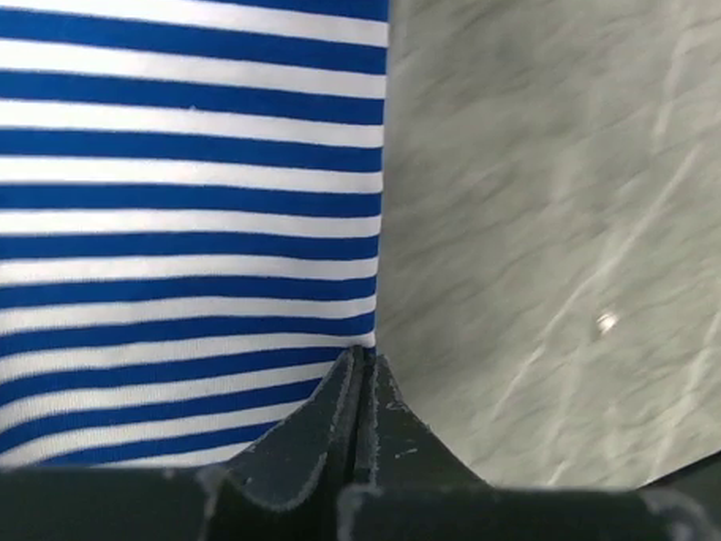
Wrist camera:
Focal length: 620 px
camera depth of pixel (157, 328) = 14 cm
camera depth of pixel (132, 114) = 12 cm
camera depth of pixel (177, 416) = 14 cm
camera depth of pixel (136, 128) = 12 cm
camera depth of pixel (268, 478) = 8 cm
